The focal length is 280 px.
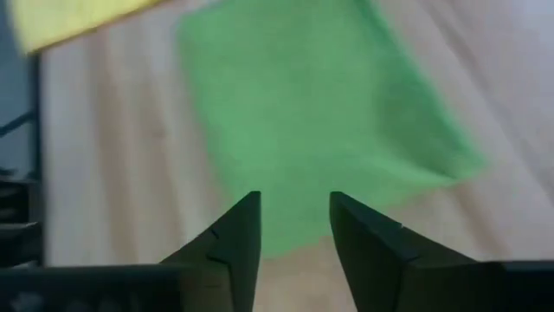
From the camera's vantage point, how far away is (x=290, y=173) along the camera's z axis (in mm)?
196

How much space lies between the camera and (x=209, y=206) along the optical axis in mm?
210

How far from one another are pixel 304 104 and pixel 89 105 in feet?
0.71

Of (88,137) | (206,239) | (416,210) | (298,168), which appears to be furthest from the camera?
(88,137)

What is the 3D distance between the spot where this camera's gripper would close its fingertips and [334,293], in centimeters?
9.3

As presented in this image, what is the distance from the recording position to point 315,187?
7.42 inches

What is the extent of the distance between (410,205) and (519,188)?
0.06 meters

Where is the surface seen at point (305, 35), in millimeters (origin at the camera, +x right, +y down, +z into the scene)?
(24, -92, 218)

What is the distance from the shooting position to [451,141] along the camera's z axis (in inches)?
6.67

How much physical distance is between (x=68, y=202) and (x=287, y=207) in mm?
207

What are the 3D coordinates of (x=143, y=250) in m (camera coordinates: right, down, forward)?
(-0.103, 0.075, 0.219)

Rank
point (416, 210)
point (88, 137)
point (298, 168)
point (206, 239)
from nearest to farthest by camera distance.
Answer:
point (206, 239), point (416, 210), point (298, 168), point (88, 137)

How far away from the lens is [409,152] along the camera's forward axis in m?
0.17

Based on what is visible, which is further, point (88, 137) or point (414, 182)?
point (88, 137)

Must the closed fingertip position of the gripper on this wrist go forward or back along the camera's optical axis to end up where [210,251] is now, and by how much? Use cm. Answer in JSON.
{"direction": "back", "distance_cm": 4.7}

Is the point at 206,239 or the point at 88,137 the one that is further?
the point at 88,137

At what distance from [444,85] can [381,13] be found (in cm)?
7.1

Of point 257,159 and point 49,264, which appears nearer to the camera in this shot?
point 257,159

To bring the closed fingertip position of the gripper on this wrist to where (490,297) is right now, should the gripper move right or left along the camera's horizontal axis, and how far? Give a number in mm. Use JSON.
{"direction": "right", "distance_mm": 19}

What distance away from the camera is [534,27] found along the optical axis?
0.17 metres

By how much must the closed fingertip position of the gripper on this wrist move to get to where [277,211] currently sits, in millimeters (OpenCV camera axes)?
(-9, 20, 83)

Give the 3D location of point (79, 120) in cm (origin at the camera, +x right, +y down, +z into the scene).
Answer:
(-19.4, -3.4, 27.7)

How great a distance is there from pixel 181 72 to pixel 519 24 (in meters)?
0.25

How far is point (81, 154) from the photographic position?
0.26 m

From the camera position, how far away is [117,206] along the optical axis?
0.24 m

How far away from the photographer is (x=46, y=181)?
0.27 m

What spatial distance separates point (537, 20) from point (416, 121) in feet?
0.30
